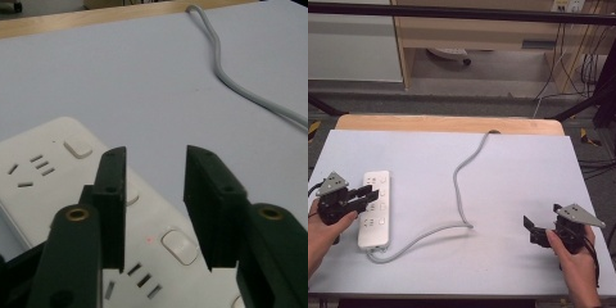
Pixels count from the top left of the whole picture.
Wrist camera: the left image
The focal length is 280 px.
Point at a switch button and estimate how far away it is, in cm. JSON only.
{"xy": [179, 248], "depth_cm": 13.6}
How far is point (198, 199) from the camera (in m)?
0.088
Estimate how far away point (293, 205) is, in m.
0.200
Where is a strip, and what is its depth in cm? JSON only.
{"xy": [41, 168], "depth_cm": 15.9}
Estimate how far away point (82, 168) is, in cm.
16.3
